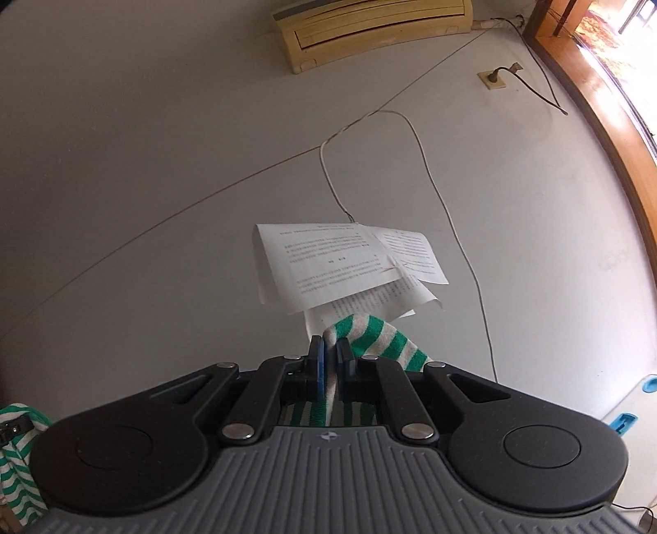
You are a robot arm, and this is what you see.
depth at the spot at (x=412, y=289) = 49.6 centimeters
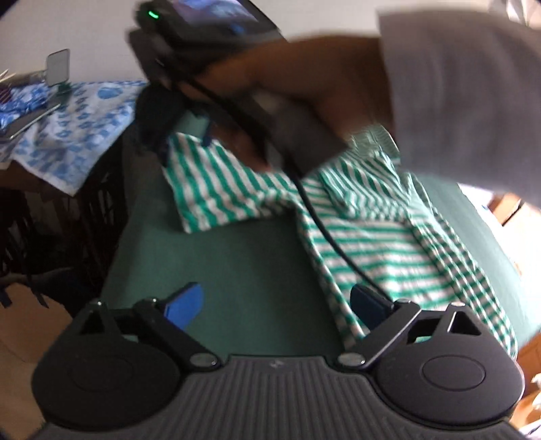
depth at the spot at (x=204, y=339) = 14.5 centimeters
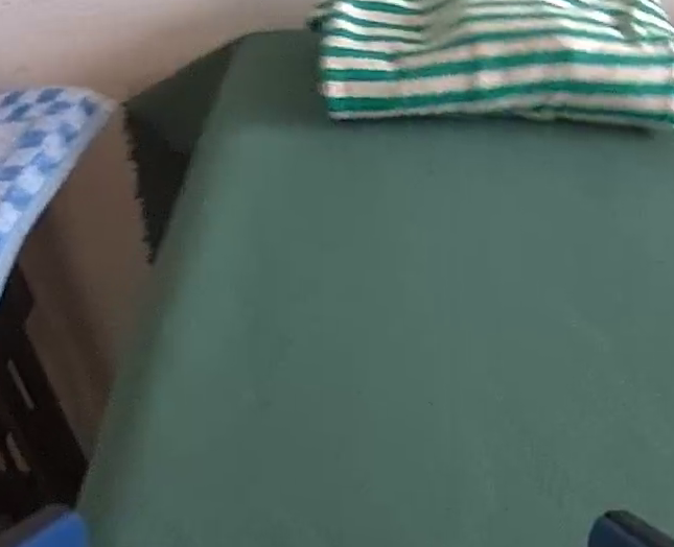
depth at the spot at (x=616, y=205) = 41.7 centimeters
